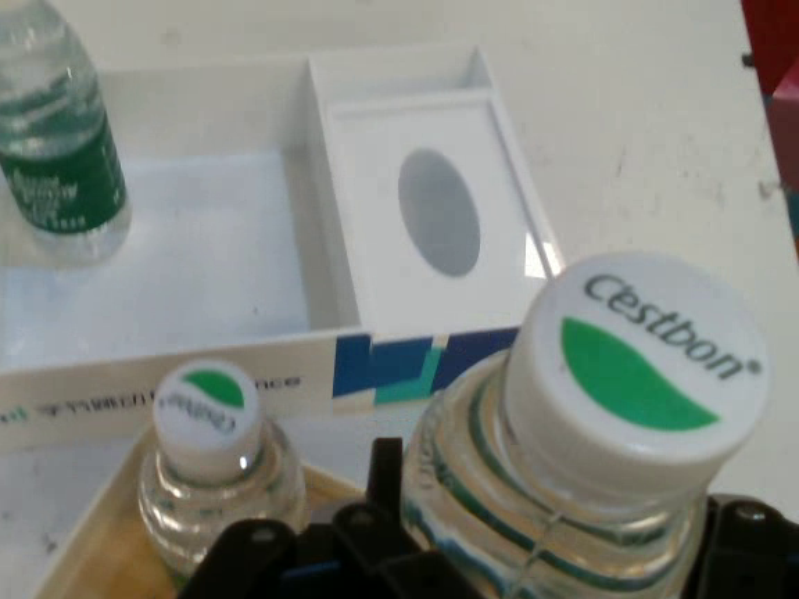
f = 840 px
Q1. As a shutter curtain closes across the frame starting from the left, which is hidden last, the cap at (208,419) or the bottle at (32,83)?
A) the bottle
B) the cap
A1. B)

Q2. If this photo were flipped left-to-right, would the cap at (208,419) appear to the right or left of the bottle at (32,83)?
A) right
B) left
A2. B)

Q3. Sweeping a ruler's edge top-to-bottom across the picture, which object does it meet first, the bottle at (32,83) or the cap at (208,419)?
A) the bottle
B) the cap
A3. A)

